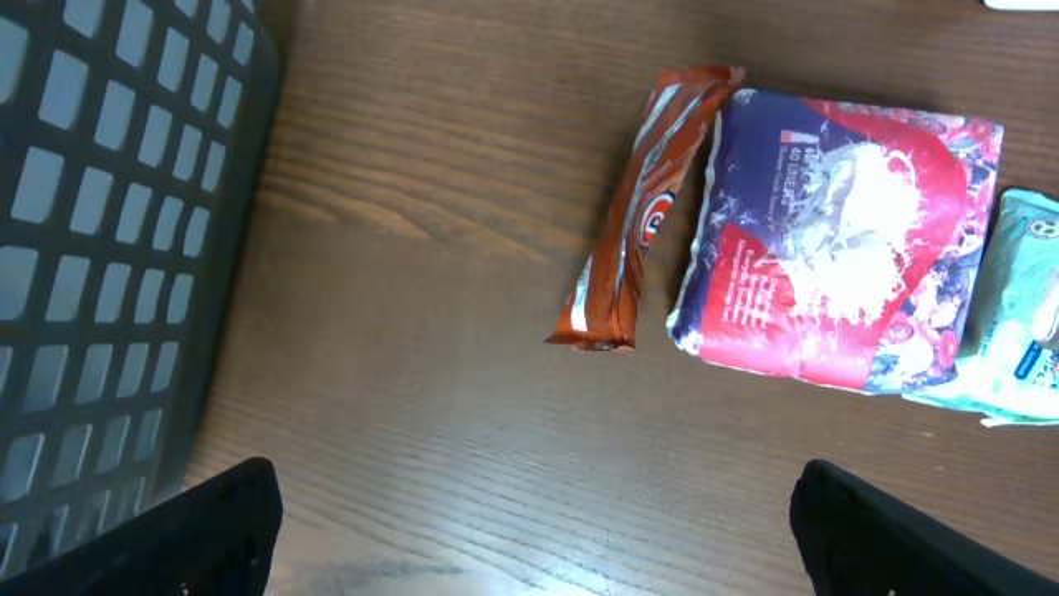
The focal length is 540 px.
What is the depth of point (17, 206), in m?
0.188
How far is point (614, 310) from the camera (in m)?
0.266
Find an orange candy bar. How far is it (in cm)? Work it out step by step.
Pixel: (646, 206)
Edges: (587, 350), (707, 66)
Apparent size = √((707 − 587)² + (350 − 66)²) = 308 px
Actual size ≈ 17.2 cm
Depth = focal length × actual size / apparent size = 540 × 17.2 / 308 = 30.2 cm
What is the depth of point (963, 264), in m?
0.234
